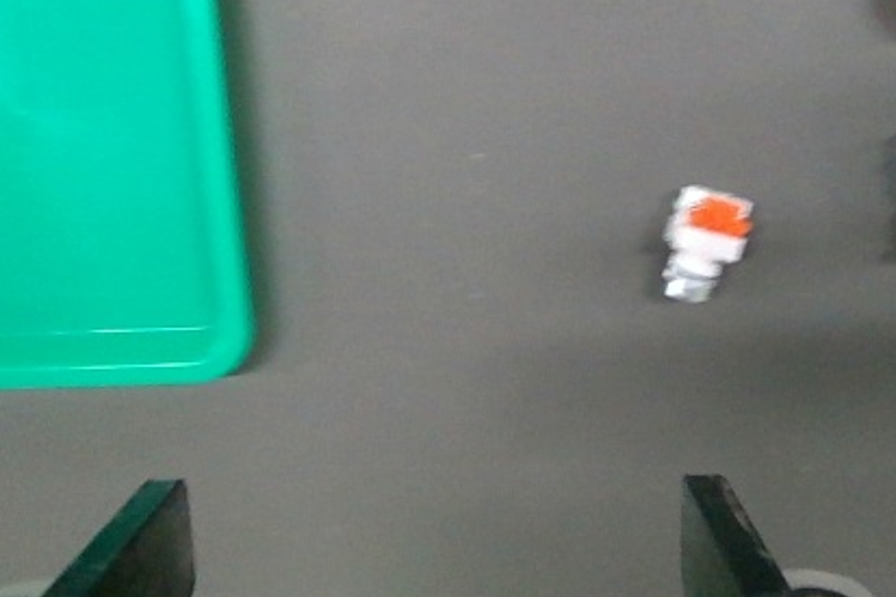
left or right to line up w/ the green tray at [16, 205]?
Left.
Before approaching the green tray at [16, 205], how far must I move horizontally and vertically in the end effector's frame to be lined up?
Left by 27.9 centimeters and up by 3.8 centimeters.
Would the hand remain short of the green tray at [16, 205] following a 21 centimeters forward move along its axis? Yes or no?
Yes.
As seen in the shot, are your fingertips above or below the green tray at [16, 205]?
Below.
